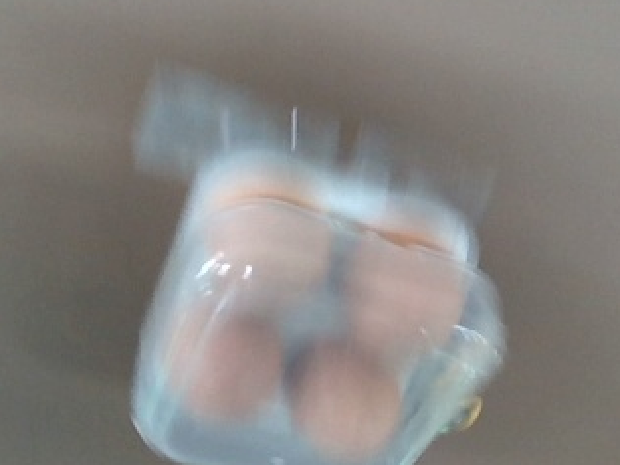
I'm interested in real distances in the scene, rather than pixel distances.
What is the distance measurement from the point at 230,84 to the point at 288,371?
3.94 inches

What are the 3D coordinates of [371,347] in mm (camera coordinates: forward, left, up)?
(263, -21, -39)

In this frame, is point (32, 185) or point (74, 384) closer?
point (32, 185)

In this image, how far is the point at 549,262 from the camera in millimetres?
310

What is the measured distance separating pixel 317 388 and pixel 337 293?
3.3 centimetres

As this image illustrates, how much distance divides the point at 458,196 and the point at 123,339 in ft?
0.463

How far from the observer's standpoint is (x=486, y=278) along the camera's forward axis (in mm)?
307

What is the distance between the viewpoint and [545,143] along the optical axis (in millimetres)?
287

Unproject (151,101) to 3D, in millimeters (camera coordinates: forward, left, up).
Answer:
(261, 54, 45)

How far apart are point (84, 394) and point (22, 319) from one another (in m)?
0.042

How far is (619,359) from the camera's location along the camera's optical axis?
0.336 m

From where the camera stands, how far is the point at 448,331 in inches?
10.45

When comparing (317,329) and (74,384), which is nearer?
(317,329)

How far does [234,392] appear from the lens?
0.262 m

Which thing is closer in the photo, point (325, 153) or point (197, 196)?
point (197, 196)

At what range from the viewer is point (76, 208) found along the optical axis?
0.902 ft

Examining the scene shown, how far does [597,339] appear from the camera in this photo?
330mm

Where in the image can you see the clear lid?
[317,436]
